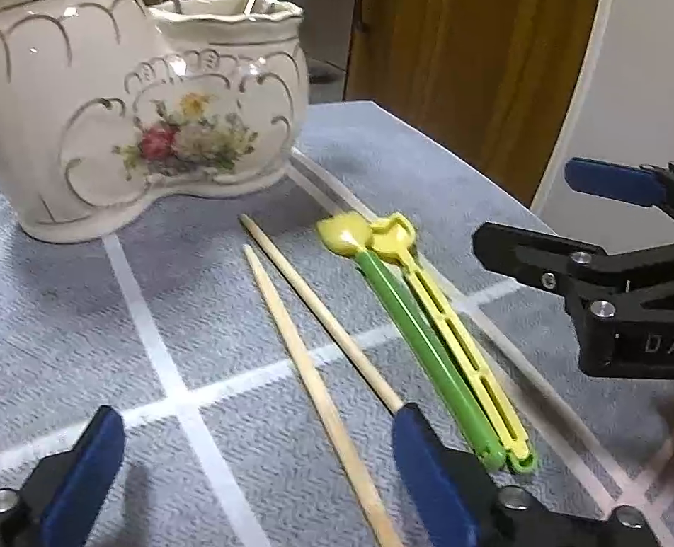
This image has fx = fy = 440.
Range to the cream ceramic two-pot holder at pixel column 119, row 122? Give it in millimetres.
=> It's about 154 millimetres away.
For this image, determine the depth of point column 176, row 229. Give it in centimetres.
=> Roughly 20.1 centimetres.
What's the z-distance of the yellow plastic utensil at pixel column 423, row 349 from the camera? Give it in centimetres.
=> 16.6 centimetres, roughly.
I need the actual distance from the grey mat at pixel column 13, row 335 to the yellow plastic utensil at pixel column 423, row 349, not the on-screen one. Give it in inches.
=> Roughly 6.5 inches in a straight line.
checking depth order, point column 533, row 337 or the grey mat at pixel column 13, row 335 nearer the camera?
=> The closer one is the grey mat at pixel column 13, row 335.
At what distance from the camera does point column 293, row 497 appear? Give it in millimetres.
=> 118 millimetres or so.
